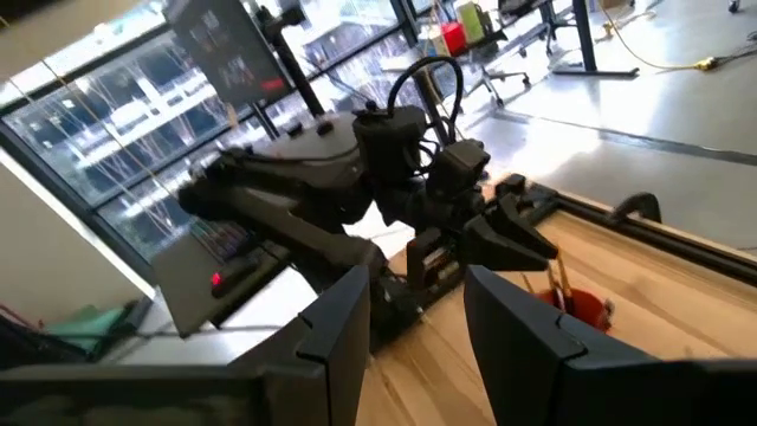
Query: Q: Based on the wrist camera image, which vertical direction must the end effector shift to point directly at the red cup at [593, 312]?
[A] up [B] down
Result: [B]
Query: How far left/right must the TCP travel to sit in line with the red cup at [593, 312]?
[A] 19.1 centimetres left [B] 19.1 centimetres right
Result: [B]
Query: how far ahead along the gripper direction is the red cup at [593, 312]
[A] 22.1 centimetres [B] 105.0 centimetres [C] 48.1 centimetres
Result: [A]
